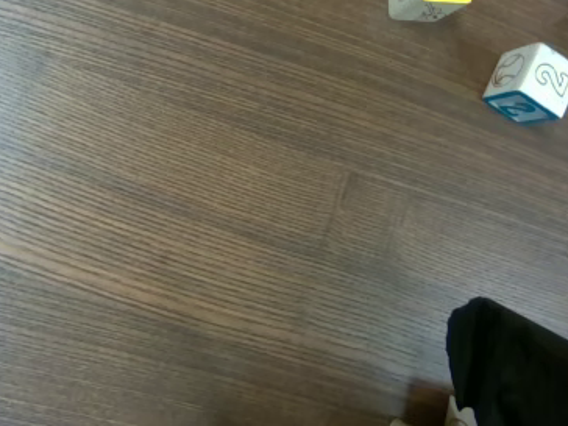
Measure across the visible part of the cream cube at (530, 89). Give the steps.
Actual size: about 4.2 cm
Edge pixels: (514, 121), (551, 48)
Size in the image = sqrt((551 - 514)^2 + (121 - 48)^2) = 82 px
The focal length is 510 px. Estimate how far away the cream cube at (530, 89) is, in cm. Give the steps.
Depth = focal length * actual size / size in the image = 510 * 4.2 / 82 = 26.1 cm
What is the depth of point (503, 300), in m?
0.28
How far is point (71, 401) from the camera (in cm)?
23.3
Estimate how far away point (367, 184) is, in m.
0.27
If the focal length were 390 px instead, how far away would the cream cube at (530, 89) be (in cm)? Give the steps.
Depth = focal length * actual size / size in the image = 390 * 4.2 / 82 = 20.0 cm
